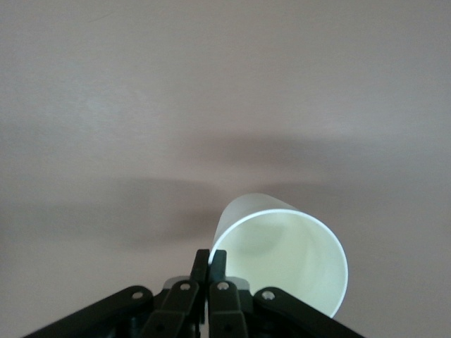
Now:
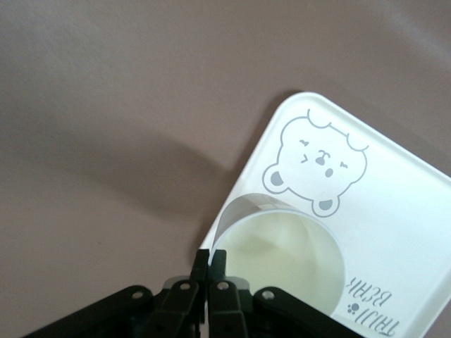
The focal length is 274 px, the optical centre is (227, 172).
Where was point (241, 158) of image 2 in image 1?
out of view
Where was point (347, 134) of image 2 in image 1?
out of view
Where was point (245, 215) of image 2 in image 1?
moved
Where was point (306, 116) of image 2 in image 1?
out of view
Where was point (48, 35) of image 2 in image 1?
[324, 109]
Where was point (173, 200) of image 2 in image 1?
[437, 196]
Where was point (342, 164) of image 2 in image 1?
out of view
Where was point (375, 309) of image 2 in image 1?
out of view
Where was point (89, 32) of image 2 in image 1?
[350, 94]
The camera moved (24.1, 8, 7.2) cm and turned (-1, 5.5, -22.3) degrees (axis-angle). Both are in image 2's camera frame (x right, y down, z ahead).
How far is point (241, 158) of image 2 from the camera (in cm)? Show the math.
Same point in image 1: out of view, so can't triangulate
Estimated depth: about 26.7 cm
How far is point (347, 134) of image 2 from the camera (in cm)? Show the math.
Same point in image 1: out of view, so can't triangulate
Estimated depth: about 27.2 cm
